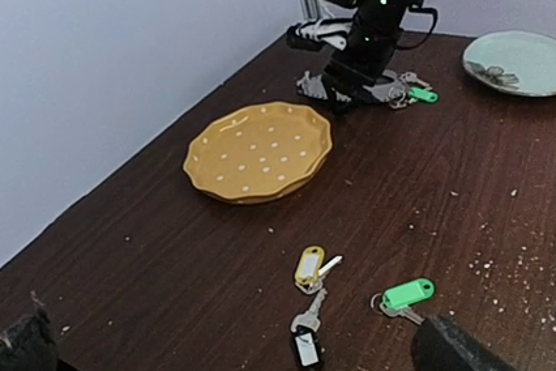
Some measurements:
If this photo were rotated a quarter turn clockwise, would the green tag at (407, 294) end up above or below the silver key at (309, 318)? below
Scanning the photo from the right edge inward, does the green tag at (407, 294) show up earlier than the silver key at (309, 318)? yes
